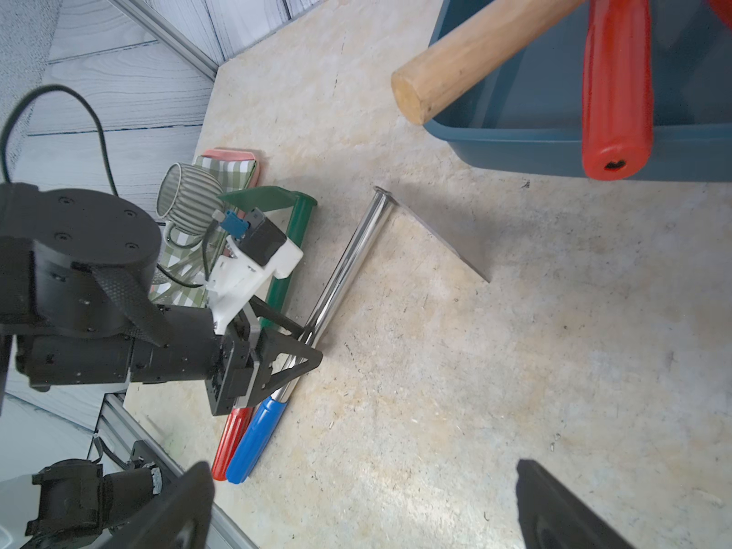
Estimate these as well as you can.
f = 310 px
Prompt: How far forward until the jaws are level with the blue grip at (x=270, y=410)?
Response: 6.9 in

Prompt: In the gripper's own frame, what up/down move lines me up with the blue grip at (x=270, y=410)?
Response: 6.5 in down

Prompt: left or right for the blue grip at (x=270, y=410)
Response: left

